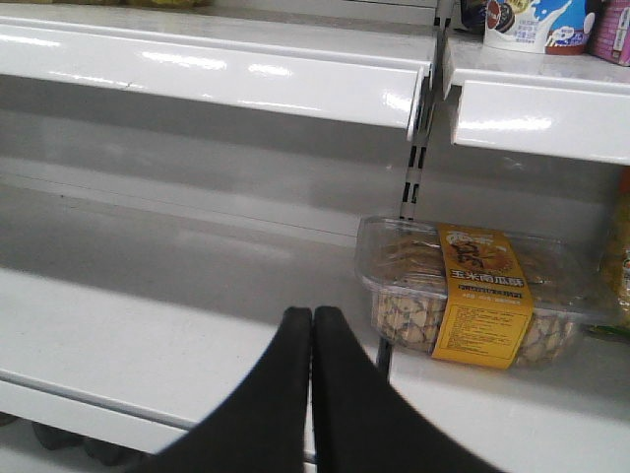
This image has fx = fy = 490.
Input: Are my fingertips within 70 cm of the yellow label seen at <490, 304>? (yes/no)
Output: yes
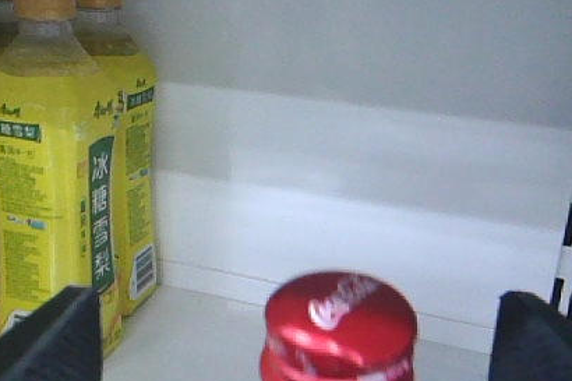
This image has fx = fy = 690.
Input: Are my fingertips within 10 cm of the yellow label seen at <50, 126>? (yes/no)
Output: no
